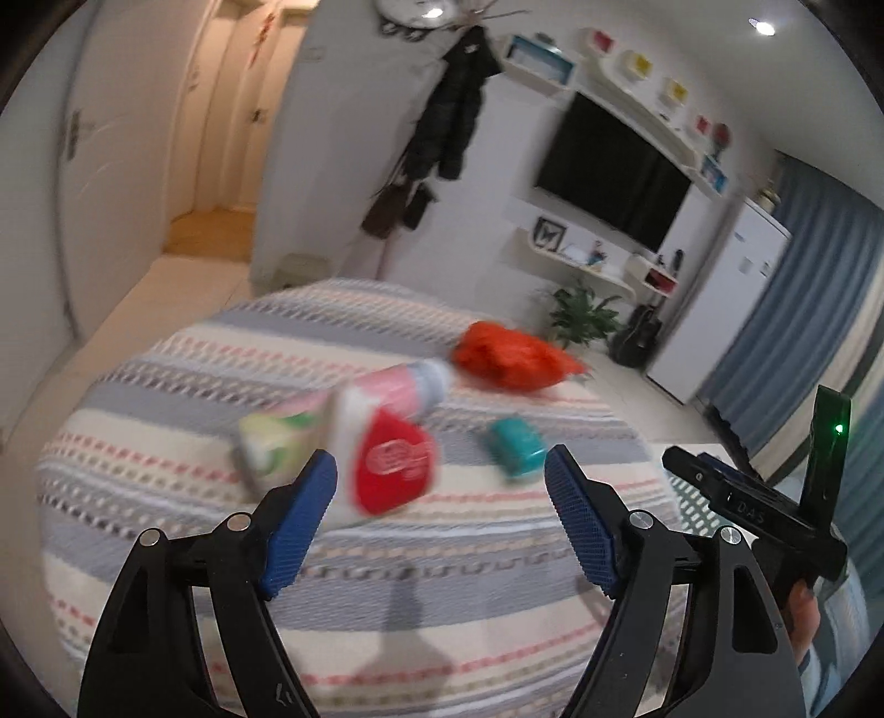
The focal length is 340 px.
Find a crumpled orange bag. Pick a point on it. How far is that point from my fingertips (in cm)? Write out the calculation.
Where the fingertips would meet: pixel (442, 454), depth ~ 13.1 cm
Crumpled orange bag: pixel (509, 359), depth ~ 33.1 cm
Ahead = object depth - fingertip depth = 33.1 - 13.1 = 20.0 cm
Right of the fingertips ~ 6.5 cm
Down from the fingertips ~ -4.0 cm
Distance = sqrt(ahead**2 + right**2 + down**2) = sqrt(20.0**2 + 6.5**2 + (-4.0)**2) = 21.4 cm
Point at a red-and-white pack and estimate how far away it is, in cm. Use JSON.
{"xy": [387, 470], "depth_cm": 18.5}
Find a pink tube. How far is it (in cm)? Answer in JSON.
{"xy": [409, 387], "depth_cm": 25.4}
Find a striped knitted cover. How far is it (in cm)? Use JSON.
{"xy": [387, 608], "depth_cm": 16.6}
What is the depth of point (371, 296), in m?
0.42
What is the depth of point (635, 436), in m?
0.39
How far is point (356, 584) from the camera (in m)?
0.17
